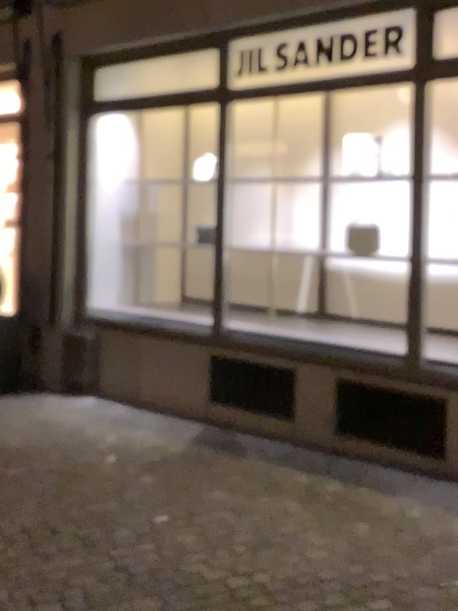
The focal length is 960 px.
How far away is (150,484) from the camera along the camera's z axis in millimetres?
4666

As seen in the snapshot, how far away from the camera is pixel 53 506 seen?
4372mm

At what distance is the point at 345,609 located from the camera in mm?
3250

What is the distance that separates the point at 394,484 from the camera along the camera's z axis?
15.1 feet

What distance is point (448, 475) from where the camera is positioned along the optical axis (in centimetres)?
474

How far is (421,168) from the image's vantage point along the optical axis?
4.89 metres

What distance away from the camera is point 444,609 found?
10.6ft

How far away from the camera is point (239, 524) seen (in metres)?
4.08
